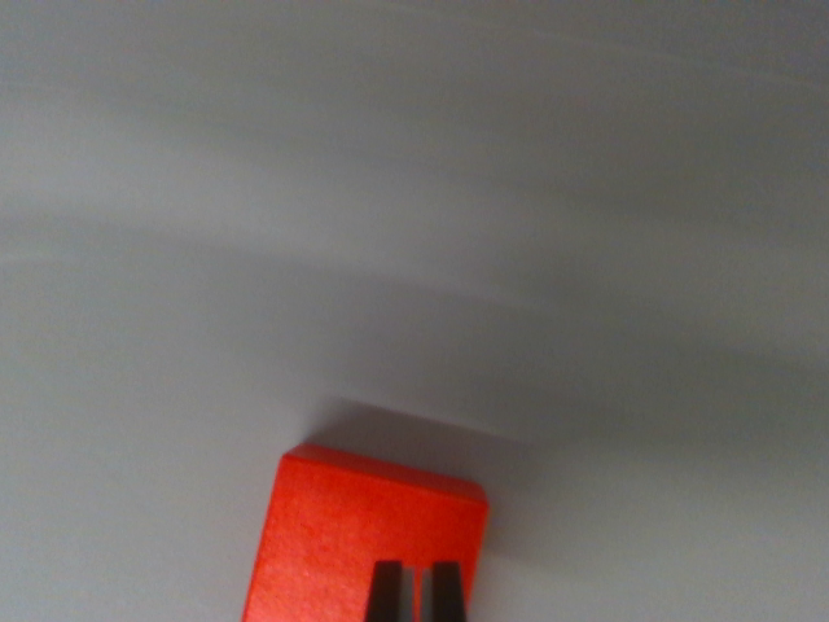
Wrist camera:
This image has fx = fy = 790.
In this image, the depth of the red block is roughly 6.4 inches.
